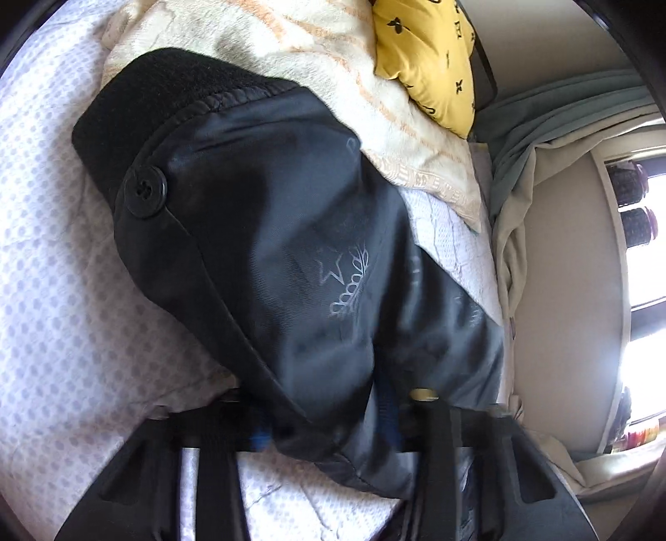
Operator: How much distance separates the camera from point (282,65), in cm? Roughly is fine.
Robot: 11 cm
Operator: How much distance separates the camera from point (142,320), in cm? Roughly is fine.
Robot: 8 cm
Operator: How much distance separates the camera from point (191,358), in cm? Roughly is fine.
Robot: 9 cm
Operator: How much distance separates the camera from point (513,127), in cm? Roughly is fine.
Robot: 56 cm
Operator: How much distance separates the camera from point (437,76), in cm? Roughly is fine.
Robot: 22 cm
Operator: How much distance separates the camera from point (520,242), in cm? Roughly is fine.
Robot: 62 cm
